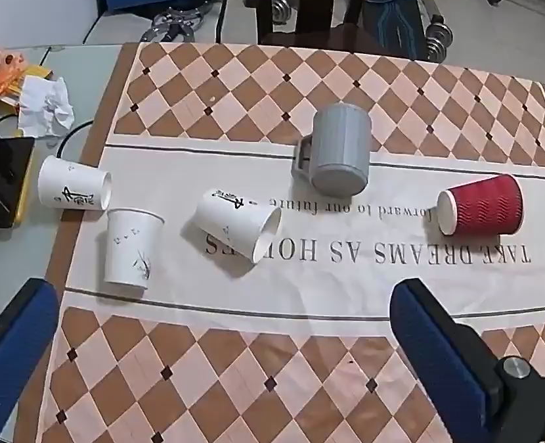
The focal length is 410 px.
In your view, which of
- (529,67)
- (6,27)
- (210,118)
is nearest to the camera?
(210,118)

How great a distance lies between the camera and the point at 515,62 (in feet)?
5.917

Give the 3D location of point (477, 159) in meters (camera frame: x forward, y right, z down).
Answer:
(0.598, 0.340, -0.090)

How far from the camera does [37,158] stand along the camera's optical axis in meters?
0.544

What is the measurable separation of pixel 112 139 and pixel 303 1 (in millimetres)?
799

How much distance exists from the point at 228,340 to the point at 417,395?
0.244 m

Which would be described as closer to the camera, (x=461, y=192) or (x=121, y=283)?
(x=121, y=283)

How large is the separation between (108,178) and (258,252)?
0.228 m

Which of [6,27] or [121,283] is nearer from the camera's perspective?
[121,283]

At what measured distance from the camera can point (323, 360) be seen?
46.0cm

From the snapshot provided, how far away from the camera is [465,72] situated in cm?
68.2

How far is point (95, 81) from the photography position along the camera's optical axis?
616 millimetres

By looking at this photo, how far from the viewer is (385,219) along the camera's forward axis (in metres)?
0.542

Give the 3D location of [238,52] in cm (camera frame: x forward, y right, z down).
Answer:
(65.9, -5.7, -29.3)

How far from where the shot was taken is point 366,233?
0.532 m

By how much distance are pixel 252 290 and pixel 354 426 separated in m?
0.210

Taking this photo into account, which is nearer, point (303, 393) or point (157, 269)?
point (303, 393)

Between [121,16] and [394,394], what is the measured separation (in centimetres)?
128.3

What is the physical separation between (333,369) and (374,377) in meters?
0.052

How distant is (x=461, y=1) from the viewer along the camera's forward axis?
6.612ft

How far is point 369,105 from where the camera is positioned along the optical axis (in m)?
0.627

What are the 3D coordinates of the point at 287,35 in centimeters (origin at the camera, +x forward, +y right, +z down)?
(115.9, 5.7, -57.3)

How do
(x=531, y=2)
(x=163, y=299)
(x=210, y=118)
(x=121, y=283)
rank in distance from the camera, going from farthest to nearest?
1. (x=531, y=2)
2. (x=210, y=118)
3. (x=163, y=299)
4. (x=121, y=283)
